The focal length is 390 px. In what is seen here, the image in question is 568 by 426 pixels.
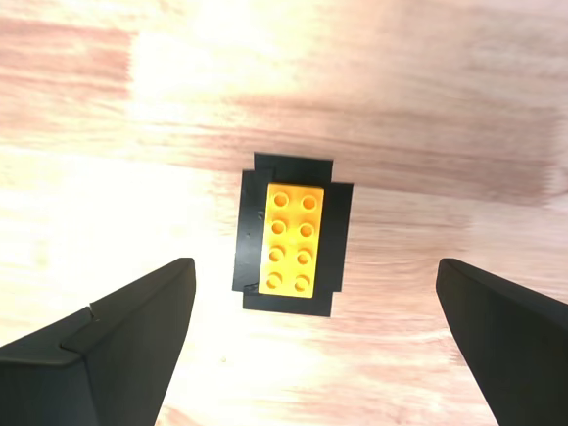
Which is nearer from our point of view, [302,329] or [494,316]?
[494,316]

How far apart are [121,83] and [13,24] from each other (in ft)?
0.24

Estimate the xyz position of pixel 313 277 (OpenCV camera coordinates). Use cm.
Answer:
(1.8, 3.9, 23.3)

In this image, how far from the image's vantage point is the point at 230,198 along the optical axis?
249 mm

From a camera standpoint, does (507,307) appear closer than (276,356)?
Yes

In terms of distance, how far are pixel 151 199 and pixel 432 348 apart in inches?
8.33

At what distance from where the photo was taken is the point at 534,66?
0.23 m

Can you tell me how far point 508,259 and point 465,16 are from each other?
0.16 meters

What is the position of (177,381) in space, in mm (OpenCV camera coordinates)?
(-73, 116, 267)

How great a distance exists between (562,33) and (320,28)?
14.9cm

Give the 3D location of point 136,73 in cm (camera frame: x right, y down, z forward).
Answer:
(-9.2, -8.7, 23.9)

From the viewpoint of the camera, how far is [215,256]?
25.4cm

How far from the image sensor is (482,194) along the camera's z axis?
0.25 m

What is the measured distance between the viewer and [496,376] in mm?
83

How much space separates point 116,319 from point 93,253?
0.21 meters

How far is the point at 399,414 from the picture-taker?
0.27 meters

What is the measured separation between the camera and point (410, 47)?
9.21 inches

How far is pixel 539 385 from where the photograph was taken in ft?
0.23

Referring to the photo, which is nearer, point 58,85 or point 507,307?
point 507,307

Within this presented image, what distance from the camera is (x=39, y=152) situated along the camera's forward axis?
247 millimetres

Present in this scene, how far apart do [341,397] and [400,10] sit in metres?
0.26
